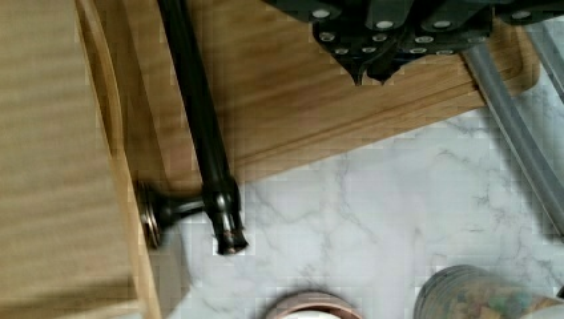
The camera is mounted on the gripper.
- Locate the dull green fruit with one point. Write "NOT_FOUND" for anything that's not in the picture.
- NOT_FOUND
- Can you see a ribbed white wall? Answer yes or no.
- no
- Point to a handle. Write "NOT_FOUND" for anything that's not in the picture.
- (200, 133)
